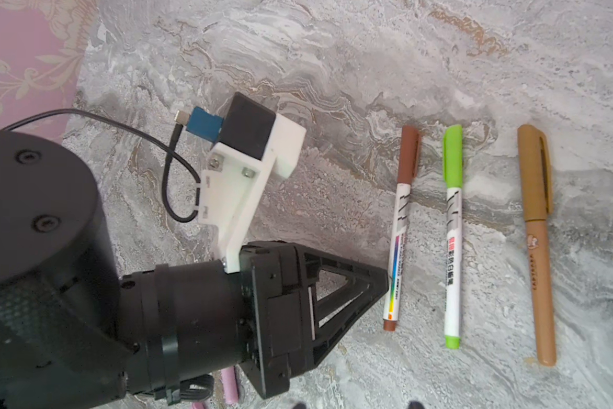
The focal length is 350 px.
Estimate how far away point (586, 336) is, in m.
0.20
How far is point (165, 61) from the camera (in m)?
0.43
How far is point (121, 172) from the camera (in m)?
0.44
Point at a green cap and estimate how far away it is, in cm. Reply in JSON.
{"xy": [454, 134], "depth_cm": 24.6}
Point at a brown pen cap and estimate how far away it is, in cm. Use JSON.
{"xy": [535, 158], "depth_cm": 22.0}
